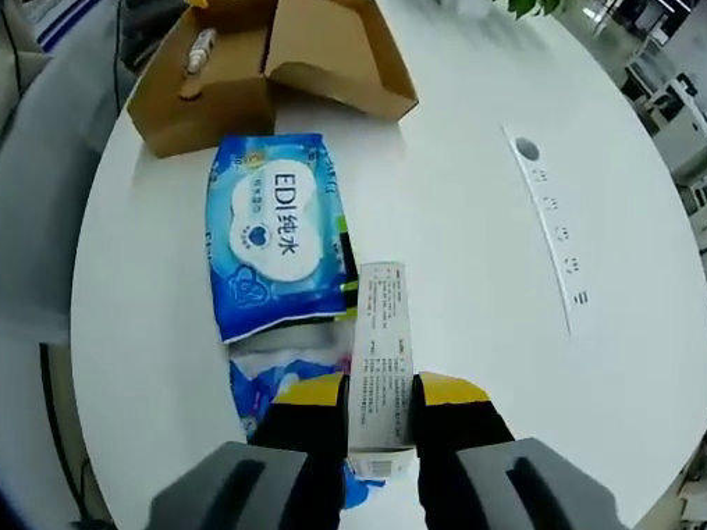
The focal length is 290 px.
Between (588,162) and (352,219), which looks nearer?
(352,219)

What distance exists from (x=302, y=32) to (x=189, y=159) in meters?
0.20

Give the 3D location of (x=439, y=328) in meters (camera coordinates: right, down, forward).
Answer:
(0.075, 0.058, 0.250)

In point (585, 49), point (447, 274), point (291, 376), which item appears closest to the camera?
point (291, 376)

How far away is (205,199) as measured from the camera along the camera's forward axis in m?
0.27

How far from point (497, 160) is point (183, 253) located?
14.51 inches

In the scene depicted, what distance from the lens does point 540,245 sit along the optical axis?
0.929ft

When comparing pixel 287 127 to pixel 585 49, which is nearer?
pixel 287 127

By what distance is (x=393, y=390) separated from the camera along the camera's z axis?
0.340ft

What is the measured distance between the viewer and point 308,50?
0.847ft

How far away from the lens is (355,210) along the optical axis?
0.913ft

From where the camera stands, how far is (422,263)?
26.7 cm

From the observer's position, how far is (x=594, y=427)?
22.0 centimetres

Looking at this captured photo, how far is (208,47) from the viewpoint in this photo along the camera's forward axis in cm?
32.3

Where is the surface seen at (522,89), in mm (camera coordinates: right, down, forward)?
(284, -299, 373)

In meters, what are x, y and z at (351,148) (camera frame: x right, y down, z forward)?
(-0.004, -0.126, 0.300)

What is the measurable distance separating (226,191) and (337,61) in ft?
0.66

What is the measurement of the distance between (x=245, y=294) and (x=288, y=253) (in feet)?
0.15

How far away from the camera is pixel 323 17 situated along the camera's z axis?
306 millimetres

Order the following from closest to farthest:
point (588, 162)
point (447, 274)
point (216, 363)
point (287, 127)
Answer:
1. point (216, 363)
2. point (447, 274)
3. point (287, 127)
4. point (588, 162)

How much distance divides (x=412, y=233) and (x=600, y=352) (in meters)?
0.28

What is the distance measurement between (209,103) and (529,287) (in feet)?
1.23

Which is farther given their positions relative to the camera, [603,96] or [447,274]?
[603,96]
